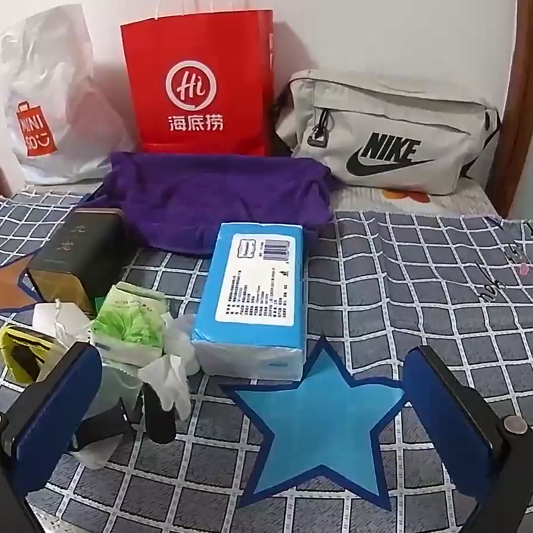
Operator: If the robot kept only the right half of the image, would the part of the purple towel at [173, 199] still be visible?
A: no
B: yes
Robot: A
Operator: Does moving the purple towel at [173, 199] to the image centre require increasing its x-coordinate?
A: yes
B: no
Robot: A
